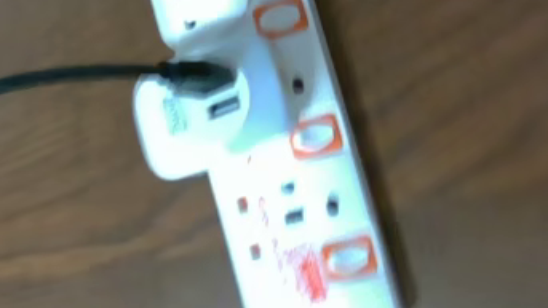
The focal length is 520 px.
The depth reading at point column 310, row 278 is 23.0 centimetres.
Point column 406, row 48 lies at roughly 24.3 centimetres from the camera.
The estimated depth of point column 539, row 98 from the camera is 22.8 centimetres.
